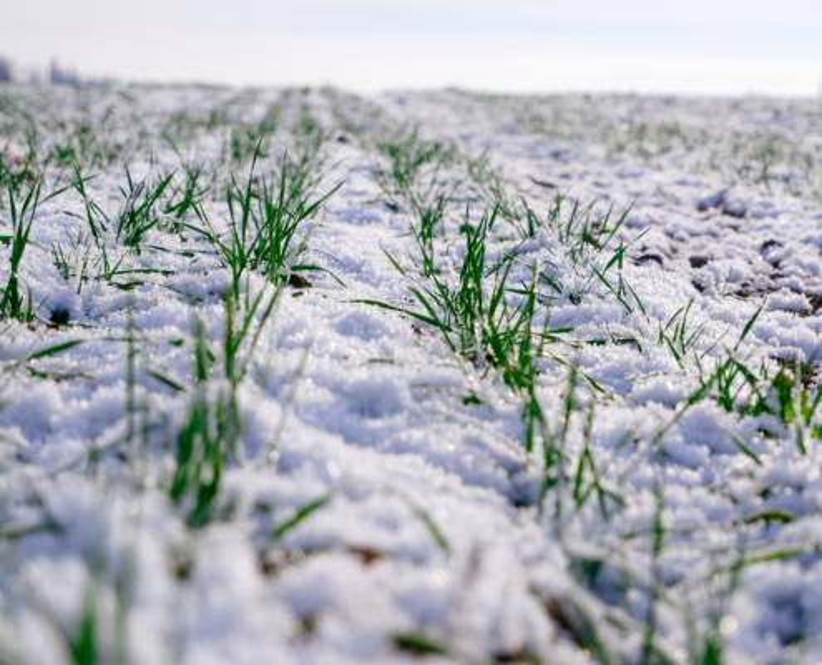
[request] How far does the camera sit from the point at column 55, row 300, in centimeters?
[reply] 51.0 centimeters
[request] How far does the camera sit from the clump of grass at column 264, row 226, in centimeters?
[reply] 53.7 centimeters
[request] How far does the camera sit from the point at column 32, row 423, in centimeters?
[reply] 38.2 centimeters
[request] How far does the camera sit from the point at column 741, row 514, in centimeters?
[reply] 36.7 centimeters
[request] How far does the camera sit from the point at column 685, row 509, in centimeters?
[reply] 36.9 centimeters
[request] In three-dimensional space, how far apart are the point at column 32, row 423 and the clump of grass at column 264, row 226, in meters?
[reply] 0.223 meters
